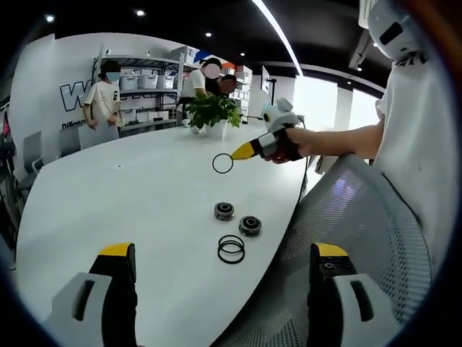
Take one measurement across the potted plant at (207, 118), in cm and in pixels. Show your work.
Actual span ~ 31.3 cm
Edges: (190, 123), (237, 110)
Apparent span = sqrt((237 - 190)**2 + (123 - 110)**2) = 49 px
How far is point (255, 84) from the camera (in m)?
5.210
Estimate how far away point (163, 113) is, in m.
2.452
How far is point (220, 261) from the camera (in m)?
0.212
